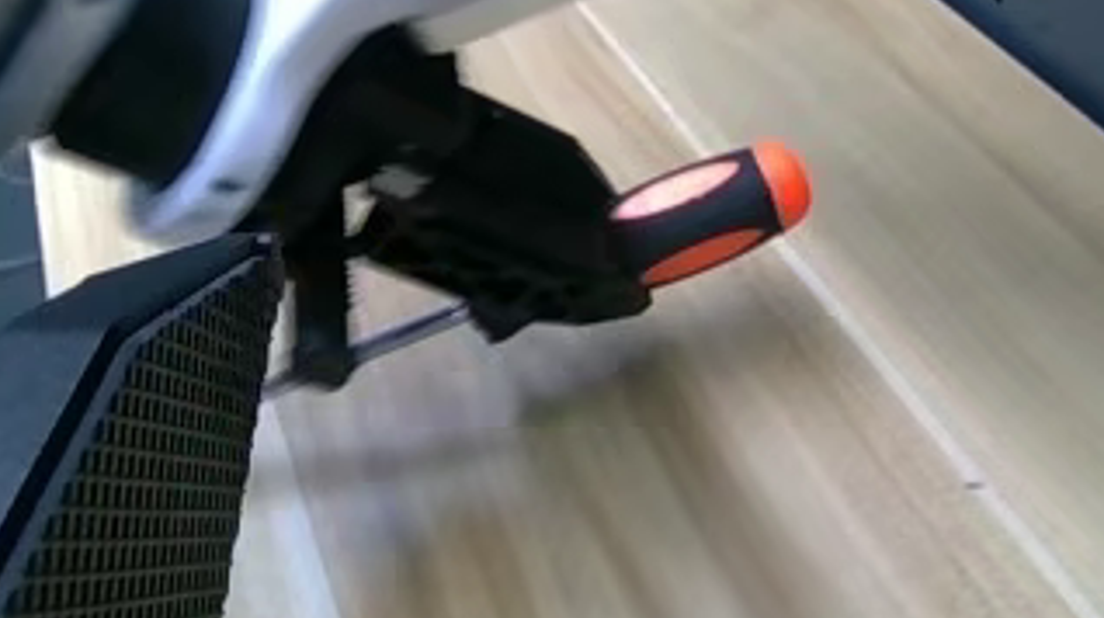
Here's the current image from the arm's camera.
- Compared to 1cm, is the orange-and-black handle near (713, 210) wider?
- yes
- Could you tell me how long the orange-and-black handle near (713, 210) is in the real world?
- About 4.9cm.
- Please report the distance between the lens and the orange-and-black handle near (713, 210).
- It's 33.5cm away.
